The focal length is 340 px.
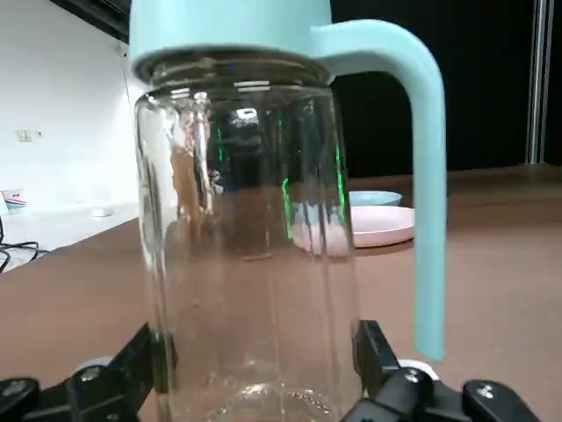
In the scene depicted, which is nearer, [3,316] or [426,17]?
[3,316]

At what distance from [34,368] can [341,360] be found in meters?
0.224

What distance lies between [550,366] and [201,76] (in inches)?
8.89

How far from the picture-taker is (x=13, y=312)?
12.90 inches

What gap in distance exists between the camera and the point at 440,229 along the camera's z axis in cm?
10.8

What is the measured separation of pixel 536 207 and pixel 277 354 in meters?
0.585

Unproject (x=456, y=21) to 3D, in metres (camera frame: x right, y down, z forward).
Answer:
(0.552, -0.618, 1.074)

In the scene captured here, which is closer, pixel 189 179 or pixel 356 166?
pixel 189 179

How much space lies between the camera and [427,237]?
0.359ft

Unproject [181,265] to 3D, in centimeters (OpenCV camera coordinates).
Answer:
(-3.3, 1.6, 11.1)

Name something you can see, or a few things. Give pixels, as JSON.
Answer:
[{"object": "glass jar", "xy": [255, 220]}]

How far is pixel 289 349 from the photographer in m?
0.115

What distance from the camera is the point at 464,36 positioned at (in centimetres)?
108.0

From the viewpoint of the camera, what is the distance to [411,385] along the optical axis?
9.2cm

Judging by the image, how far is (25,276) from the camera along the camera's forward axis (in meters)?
0.436

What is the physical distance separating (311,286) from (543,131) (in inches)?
52.65

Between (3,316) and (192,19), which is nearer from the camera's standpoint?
(192,19)

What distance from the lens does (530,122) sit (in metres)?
1.110
